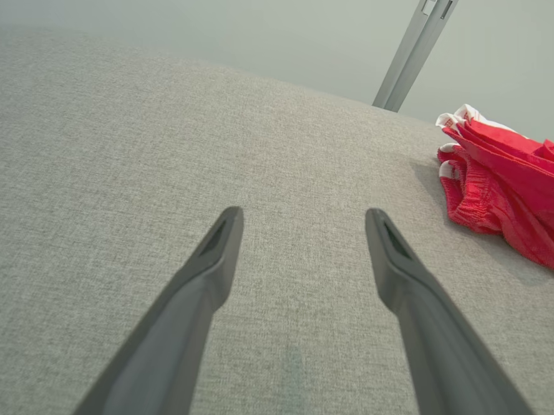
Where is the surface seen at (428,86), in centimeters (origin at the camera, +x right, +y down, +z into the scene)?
(35.8, -28.5, 68.8)

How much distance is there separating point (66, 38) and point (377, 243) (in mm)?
421

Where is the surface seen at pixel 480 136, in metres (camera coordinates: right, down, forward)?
(0.163, -0.057, 0.231)

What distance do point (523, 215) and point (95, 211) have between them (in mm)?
297

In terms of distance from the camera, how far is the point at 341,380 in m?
0.150

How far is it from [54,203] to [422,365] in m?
0.200

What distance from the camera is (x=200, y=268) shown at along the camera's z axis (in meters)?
0.081

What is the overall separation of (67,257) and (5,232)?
0.120 feet

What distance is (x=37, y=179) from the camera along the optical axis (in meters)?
0.187

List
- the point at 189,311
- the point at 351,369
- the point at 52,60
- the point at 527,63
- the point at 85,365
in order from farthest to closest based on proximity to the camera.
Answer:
the point at 527,63 > the point at 52,60 > the point at 351,369 > the point at 85,365 > the point at 189,311

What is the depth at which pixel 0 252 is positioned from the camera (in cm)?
15.3

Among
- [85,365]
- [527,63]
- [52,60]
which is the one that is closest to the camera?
[85,365]

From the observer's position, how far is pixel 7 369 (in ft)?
0.410

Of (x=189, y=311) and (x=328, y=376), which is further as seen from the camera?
(x=328, y=376)

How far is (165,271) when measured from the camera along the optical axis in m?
0.166

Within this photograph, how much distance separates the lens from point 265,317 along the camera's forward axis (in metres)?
0.161

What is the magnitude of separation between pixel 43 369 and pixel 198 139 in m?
0.174

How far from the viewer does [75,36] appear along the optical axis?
34.8cm

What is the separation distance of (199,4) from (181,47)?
0.322ft

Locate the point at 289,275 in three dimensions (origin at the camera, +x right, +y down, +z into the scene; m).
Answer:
(0.008, 0.040, 0.180)

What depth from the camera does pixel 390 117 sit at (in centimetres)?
39.7

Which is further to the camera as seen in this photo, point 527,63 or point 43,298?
point 527,63
